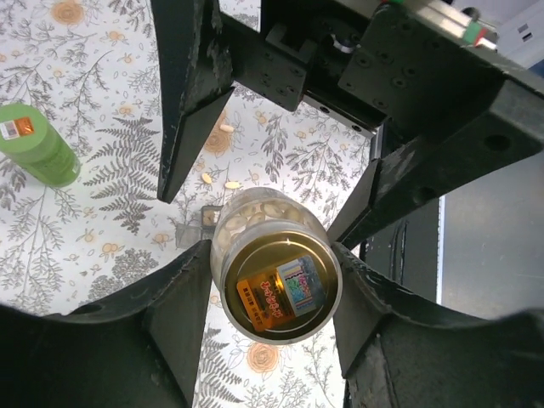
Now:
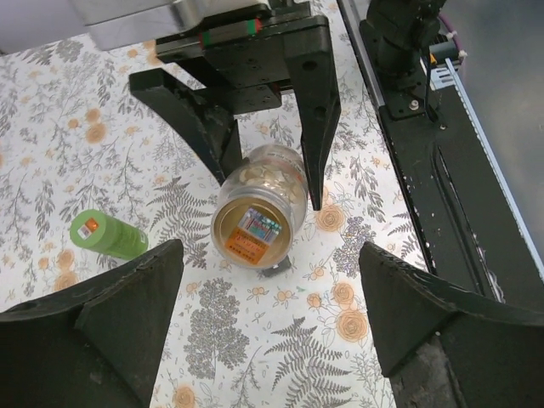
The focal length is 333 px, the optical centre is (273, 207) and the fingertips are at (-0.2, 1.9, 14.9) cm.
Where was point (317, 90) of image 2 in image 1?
[460, 172]
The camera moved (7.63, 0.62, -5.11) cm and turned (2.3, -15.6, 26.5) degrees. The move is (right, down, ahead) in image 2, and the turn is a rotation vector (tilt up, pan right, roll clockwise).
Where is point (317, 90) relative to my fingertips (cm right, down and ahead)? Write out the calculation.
Match in image 1: (460, 172)
Lens distortion: small
With the camera's turn undone = (460, 172) rotated by (-2.3, 15.6, -26.5) degrees = (555, 60)
Disparity in x = 555 − 317 = 238 px
Pixels from centre = 555 − 273 = 282 px
Depth = (focal length × move right − pixels from centre × move ahead) ÷ disparity = (333 × 7.63 − 282 × (-5.11)) ÷ 238 = (2540.79 − (-1441.02)) ÷ 238 = 3981.81 ÷ 238 = 16.7 cm
Right of the camera = (x − centre x) × depth ÷ focal length = (317 − 273) × 16.7 ÷ 333 = 2.2 cm
Down from the camera = (y − centre y) × depth ÷ focal length = (90 − 207) × 16.7 ÷ 333 = -5.9 cm
Offset = (right, down, depth) − fingertips = (2.2, -5.9, 16.7) − (-0.2, 1.9, 14.9) = (2.4, -7.8, 1.8) cm
Between the fingers? no
